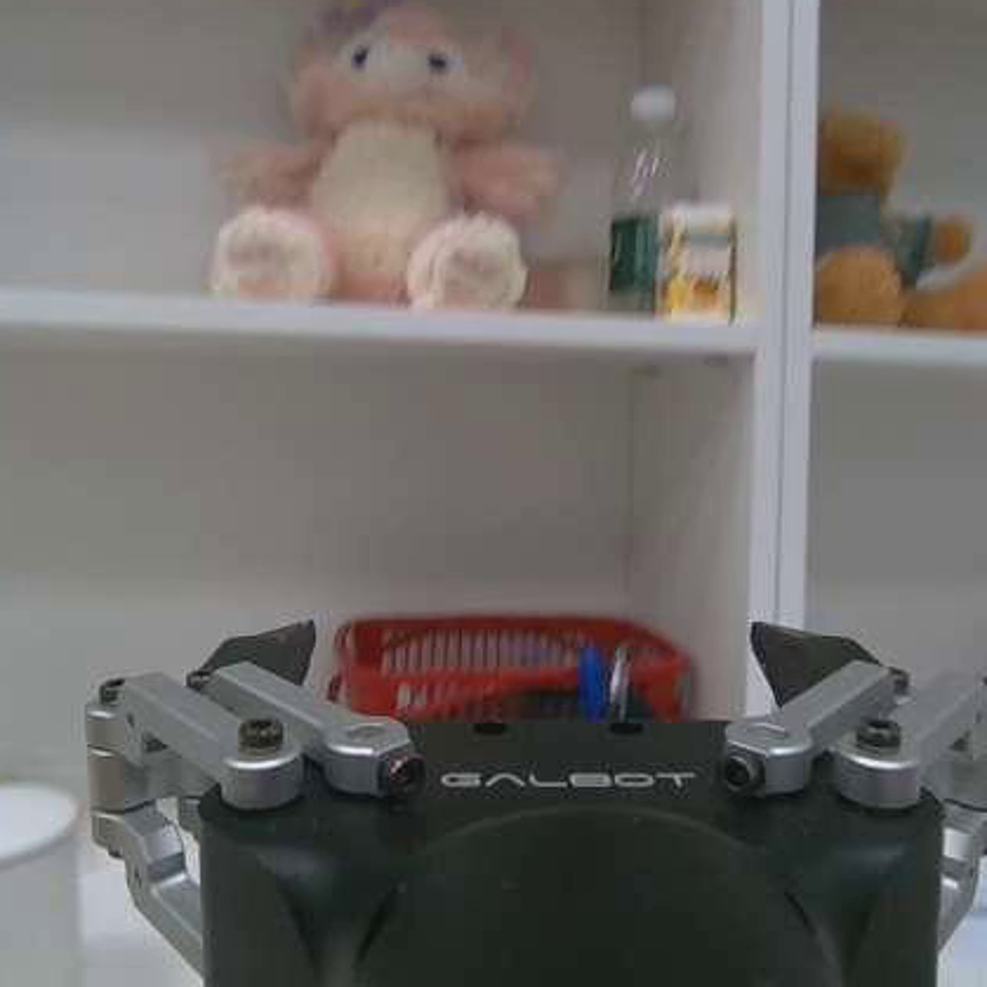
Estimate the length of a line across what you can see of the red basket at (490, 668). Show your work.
True size ≈ 23.8 cm
Endpoints: (340, 668), (689, 668)
Size in pixels = 689 - 340 = 349 px
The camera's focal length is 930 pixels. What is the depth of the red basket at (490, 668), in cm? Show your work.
Depth = focal length * true size / size in pixels = 930 * 23.8 / 349 = 63.4 cm
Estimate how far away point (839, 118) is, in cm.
73.3
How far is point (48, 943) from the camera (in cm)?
39.0
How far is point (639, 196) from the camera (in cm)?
66.2
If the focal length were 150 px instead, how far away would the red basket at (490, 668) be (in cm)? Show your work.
Depth = focal length * true size / size in pixels = 150 * 23.8 / 349 = 10.2 cm
